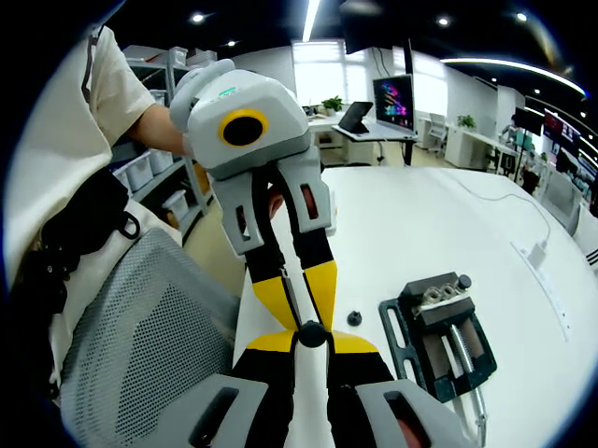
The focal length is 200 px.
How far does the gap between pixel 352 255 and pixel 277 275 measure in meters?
0.207

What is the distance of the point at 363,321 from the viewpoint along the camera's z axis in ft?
0.725

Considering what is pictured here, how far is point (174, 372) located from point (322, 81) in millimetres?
4863

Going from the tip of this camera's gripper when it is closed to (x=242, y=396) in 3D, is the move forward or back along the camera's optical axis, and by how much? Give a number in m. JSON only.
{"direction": "back", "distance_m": 0.077}

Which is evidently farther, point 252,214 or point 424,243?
point 424,243

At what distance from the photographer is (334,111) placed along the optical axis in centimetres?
272.5

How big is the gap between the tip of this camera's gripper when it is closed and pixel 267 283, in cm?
4.4

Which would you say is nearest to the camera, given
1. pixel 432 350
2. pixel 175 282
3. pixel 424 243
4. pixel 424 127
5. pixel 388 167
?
pixel 432 350

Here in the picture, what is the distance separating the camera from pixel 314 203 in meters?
0.131

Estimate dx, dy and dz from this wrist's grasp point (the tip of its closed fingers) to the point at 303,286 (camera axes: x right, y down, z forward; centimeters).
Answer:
(-1.1, 0.6, 14.8)

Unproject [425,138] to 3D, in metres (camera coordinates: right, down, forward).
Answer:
(2.652, -2.249, 3.491)

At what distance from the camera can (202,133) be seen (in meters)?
0.084

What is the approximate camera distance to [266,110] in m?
0.085

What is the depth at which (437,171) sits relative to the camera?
601mm

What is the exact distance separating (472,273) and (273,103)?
1.185 feet

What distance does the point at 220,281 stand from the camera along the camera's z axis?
49.04 inches

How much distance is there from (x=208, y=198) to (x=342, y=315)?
2.348 meters

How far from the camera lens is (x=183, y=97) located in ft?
0.258

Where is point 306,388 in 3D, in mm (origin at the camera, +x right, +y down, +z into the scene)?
(-2, 157, 163)

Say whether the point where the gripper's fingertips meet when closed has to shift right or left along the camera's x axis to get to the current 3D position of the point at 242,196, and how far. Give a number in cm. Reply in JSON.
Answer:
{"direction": "left", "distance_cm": 5.1}

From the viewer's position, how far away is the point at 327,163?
2887 millimetres

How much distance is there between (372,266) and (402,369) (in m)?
0.161

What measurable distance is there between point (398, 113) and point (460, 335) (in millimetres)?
816

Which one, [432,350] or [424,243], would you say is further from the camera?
[424,243]

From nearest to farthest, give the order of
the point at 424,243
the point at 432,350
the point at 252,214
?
the point at 252,214
the point at 432,350
the point at 424,243

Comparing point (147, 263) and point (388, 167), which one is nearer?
point (147, 263)

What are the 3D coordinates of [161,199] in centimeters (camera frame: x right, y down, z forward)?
(-140.8, -37.1, 148.9)
